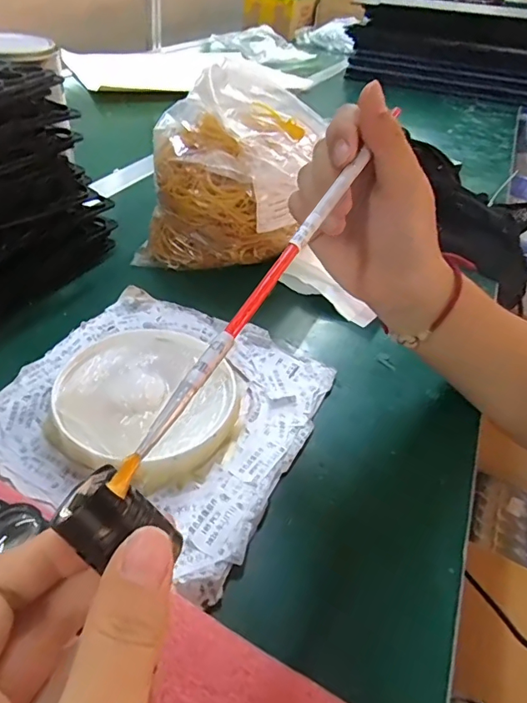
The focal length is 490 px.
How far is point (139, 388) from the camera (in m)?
0.322
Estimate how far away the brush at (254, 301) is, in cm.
19.3
